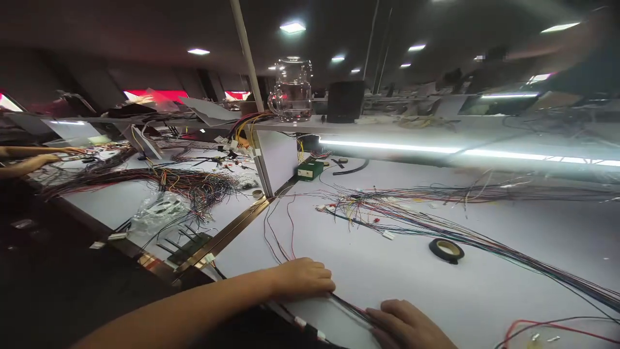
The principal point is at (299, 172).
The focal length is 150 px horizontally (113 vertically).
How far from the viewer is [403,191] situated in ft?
1.959

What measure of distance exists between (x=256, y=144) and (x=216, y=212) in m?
0.357

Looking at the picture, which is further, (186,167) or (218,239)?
(186,167)

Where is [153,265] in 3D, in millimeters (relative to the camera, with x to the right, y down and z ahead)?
(-359, 303, 377)

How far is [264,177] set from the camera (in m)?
0.544

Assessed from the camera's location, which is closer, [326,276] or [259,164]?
[326,276]

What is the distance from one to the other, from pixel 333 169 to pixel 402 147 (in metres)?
0.494

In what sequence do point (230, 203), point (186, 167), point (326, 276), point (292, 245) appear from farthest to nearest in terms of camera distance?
point (186, 167) > point (230, 203) > point (292, 245) > point (326, 276)

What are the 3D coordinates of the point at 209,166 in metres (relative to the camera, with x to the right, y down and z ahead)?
(-0.533, -0.051, 0.903)

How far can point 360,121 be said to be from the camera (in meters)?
0.352

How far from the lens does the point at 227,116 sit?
1.537 ft

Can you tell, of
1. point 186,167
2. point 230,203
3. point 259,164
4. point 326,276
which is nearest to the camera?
point 326,276

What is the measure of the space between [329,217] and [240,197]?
1.175ft

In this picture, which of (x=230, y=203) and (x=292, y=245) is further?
(x=230, y=203)

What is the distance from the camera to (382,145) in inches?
12.89

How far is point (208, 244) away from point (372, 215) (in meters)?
0.504

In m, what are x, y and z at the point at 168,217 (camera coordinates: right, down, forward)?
(-0.408, 0.186, 0.477)

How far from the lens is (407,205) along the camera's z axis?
1.730 ft

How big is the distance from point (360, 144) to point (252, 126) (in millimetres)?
284

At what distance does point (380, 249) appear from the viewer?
40.1 cm

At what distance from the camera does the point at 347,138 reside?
35.3 centimetres

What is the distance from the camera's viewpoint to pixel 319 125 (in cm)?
37.8

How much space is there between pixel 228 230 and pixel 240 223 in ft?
0.135
